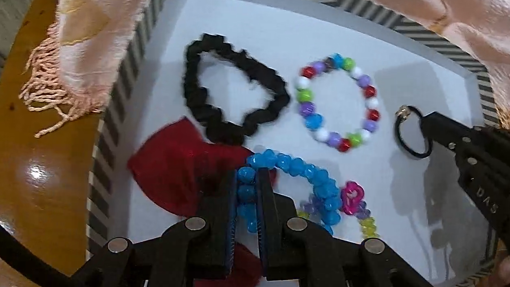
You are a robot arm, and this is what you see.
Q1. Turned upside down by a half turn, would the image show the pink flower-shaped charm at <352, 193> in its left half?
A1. yes

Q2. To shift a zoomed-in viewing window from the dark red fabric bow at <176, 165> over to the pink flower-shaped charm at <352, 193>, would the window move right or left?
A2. right

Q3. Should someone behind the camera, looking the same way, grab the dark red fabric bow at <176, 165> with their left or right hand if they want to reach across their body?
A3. right

